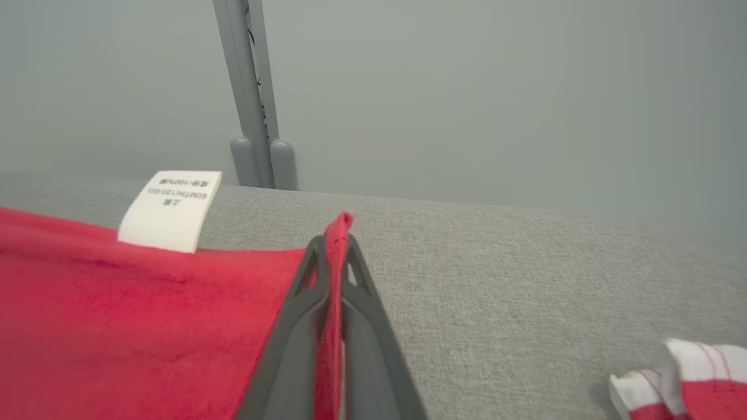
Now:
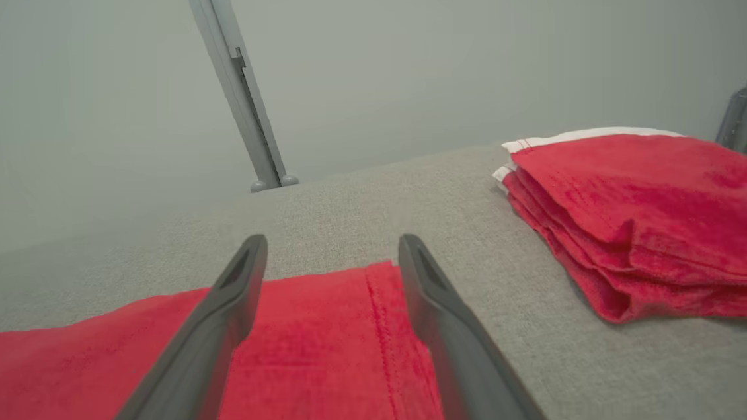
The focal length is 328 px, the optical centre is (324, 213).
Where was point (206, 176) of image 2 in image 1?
[179, 112]
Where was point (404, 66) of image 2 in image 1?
[477, 36]
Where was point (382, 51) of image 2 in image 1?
[454, 4]
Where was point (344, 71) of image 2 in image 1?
[390, 20]
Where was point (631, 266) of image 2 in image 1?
out of view
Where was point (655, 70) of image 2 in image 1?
out of view
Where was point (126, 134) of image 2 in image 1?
[79, 31]
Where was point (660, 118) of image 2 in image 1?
out of view
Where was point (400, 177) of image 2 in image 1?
[424, 265]
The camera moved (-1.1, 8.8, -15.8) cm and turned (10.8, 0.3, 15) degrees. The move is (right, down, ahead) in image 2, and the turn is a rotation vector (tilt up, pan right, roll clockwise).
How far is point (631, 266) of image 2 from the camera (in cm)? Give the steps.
Match in image 1: out of view, so can't triangulate
Depth by eye ≈ 14.8 cm
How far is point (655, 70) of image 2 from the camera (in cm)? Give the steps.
Match in image 1: out of view, so can't triangulate
Depth by eye ≈ 61.1 cm
